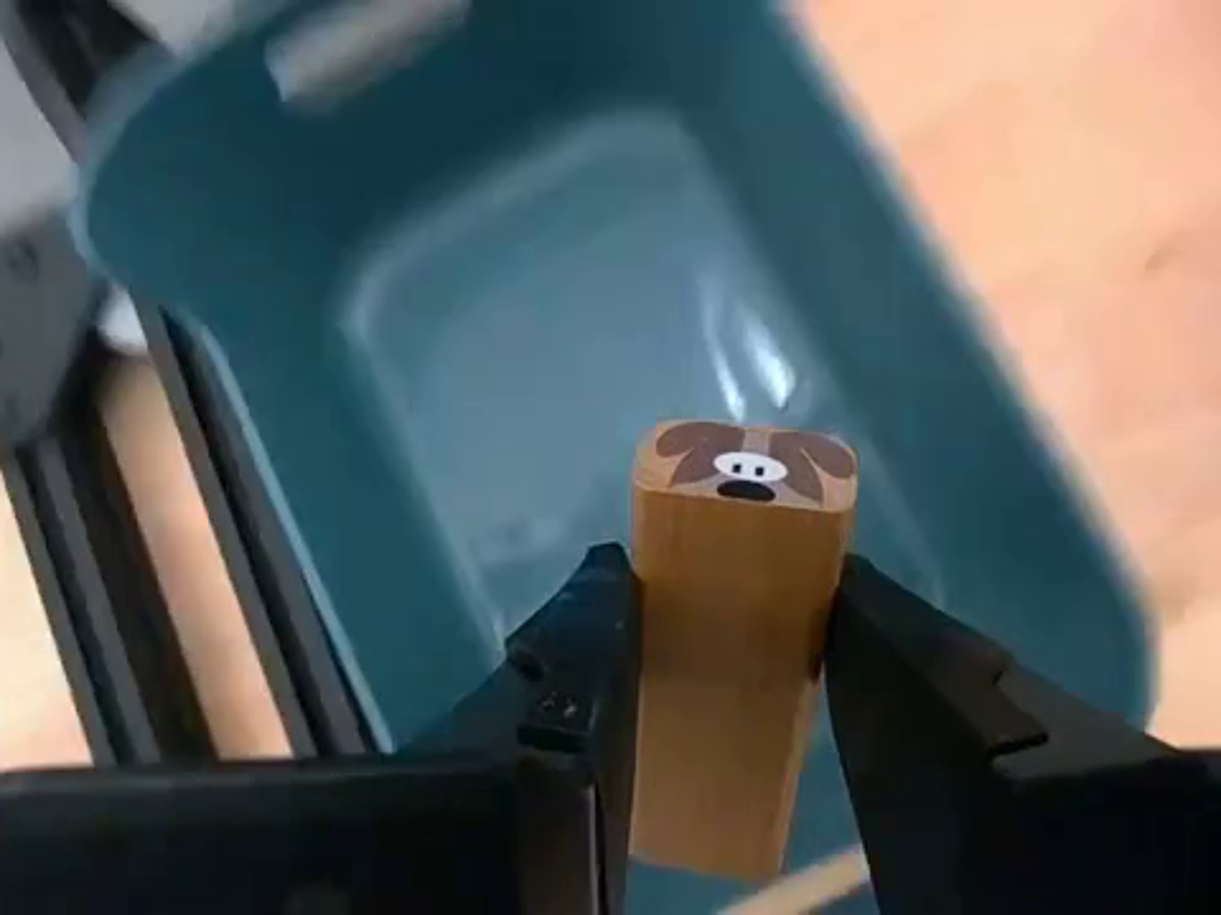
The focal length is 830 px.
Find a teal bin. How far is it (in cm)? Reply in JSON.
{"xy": [540, 242], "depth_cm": 24.1}
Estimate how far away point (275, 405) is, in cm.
20.6
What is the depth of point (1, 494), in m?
0.249
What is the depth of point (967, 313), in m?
0.148
